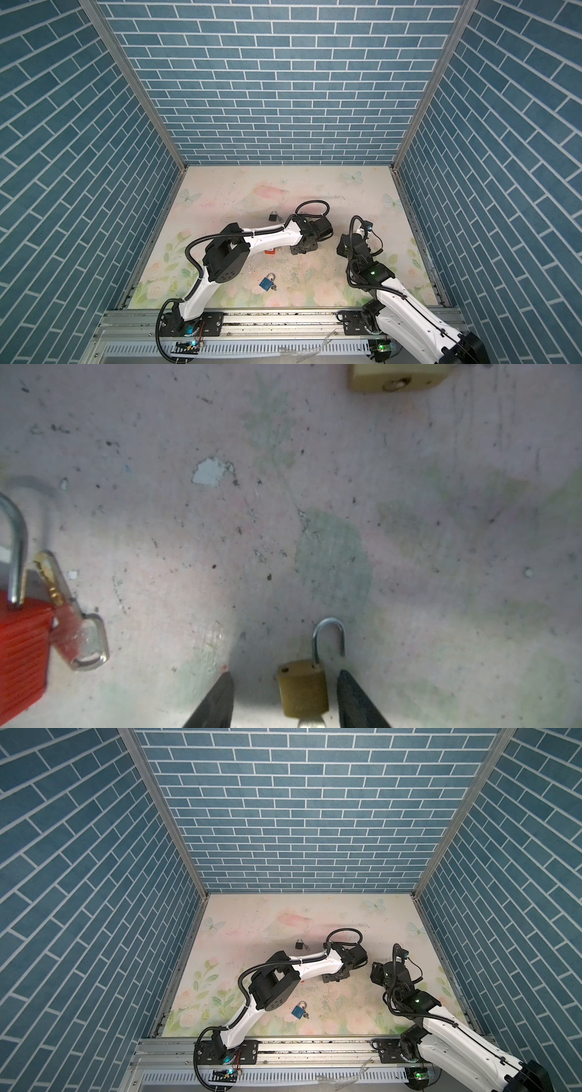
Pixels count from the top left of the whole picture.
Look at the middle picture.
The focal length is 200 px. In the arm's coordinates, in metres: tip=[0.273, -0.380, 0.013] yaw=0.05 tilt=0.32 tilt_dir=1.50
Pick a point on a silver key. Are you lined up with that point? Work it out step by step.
Silver key: pixel (75, 635)
Where the gripper would land: (281, 681)
Offset right in the picture ≈ -0.094 m
Offset up in the picture ≈ 0.020 m
Picture right, in the arm's axes = (cos(yaw), sin(yaw)) = (cos(0.05), sin(0.05)) = (0.999, 0.050)
Picture up, in the arm's axes = (-sin(yaw), cos(yaw)) = (-0.050, 0.999)
Move = offset right * picture right + offset up * picture up = -0.094 * (0.999, 0.050) + 0.020 * (-0.050, 0.999) = (-0.095, 0.015) m
New position = tip + move = (0.273, -0.380) + (-0.095, 0.015) = (0.178, -0.365) m
Distance to move = sqrt((-0.095)^2 + 0.015^2) = 0.096 m
Lined up (within 0.02 m)? 0.096 >= 0.02, so no
